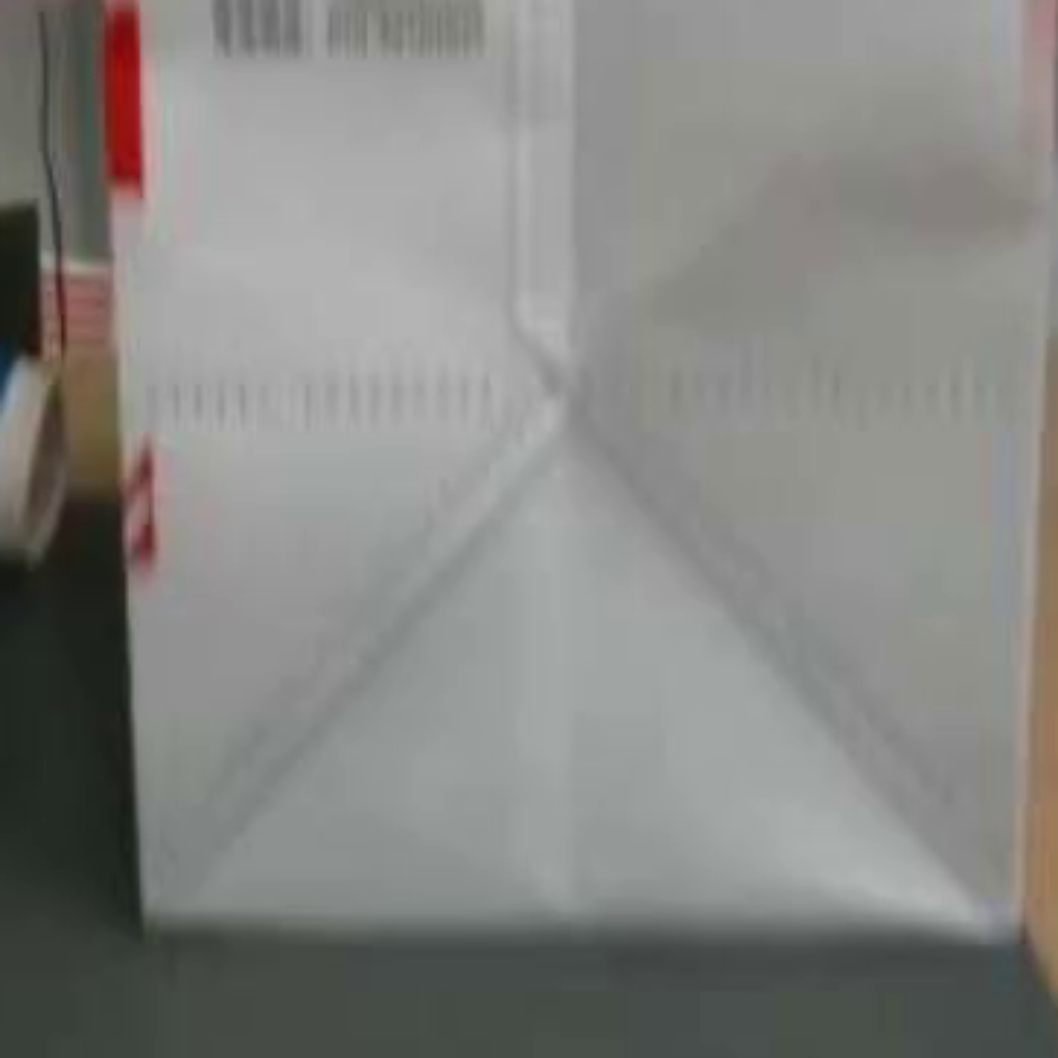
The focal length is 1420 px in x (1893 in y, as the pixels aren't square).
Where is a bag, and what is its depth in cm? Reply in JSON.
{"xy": [566, 190], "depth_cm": 29.3}
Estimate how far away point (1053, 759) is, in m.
0.372
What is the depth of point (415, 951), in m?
0.312
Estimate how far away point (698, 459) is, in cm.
29.7
